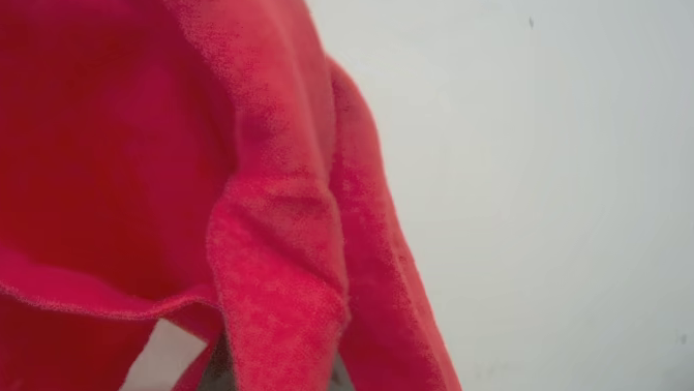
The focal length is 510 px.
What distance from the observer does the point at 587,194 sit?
1.699ft

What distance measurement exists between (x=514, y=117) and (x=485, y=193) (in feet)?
0.249

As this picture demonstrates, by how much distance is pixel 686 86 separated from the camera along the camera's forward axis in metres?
0.478

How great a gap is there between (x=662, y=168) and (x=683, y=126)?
37mm

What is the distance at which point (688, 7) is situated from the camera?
464 millimetres

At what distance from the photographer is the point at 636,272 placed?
0.526m

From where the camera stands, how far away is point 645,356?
544 mm

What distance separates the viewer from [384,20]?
0.519m

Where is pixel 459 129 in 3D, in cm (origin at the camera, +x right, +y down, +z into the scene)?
(10.8, -6.1, 52.9)

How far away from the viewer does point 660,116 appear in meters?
0.488

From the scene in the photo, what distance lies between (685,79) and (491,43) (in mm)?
162

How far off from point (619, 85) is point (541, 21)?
8.8 cm

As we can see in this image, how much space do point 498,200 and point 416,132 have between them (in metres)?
0.106

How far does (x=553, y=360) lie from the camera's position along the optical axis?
56.8 cm

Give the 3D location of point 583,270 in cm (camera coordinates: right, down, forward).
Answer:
(24.0, 7.7, 53.6)

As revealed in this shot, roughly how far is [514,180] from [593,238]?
97 millimetres

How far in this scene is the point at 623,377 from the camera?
1.823 feet

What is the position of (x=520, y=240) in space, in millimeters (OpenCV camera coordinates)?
(177, 48, 543)
